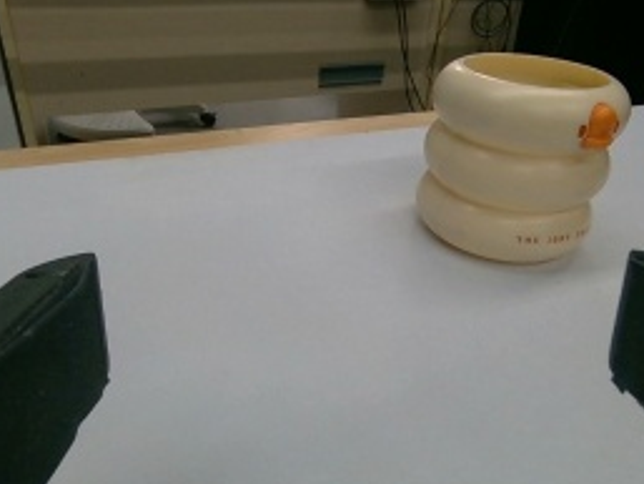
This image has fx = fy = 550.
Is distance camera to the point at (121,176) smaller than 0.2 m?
No.

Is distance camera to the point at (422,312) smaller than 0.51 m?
Yes.

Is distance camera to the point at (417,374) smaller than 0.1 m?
No.

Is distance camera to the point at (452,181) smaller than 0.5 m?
Yes.

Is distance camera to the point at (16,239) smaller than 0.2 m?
No.

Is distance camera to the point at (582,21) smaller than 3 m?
Yes.

